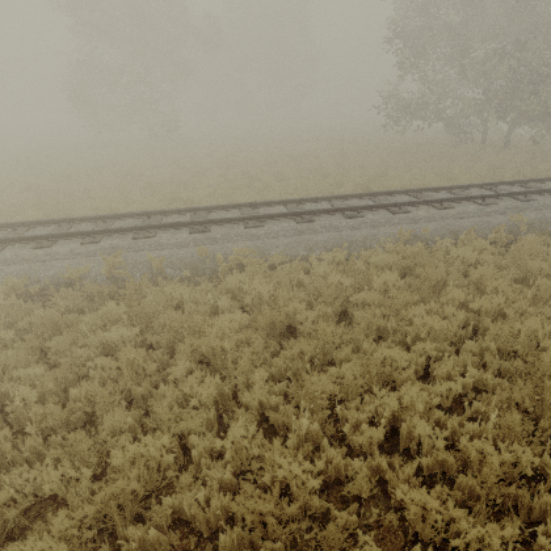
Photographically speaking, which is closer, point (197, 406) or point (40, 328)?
point (197, 406)

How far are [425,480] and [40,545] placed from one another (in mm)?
3719

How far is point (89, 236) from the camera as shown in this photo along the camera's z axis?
11.4 metres

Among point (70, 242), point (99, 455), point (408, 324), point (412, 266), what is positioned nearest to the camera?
point (99, 455)

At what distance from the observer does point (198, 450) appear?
476 cm

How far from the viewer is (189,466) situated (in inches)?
176

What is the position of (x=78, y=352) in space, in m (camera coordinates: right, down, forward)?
(-3.10, 1.27, 7.06)

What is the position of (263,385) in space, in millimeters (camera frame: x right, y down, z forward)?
(-155, 1528, 5707)

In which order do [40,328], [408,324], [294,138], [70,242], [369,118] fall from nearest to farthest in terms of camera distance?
[408,324], [40,328], [70,242], [294,138], [369,118]

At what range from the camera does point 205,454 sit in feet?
15.5

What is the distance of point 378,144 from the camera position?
27070 millimetres

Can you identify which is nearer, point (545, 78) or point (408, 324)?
point (408, 324)

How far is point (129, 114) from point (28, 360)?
33.5 meters

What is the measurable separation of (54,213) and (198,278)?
9498mm

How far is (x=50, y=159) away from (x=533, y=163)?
26.5 meters

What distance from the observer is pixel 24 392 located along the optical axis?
5.88 m

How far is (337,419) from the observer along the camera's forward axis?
534cm

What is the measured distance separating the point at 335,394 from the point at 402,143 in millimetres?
24669

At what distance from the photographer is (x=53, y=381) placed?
6295 mm

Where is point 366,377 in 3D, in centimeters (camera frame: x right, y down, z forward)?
(124, 139, 545)

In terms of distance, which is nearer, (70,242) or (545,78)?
(70,242)

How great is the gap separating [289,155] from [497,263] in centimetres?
1892
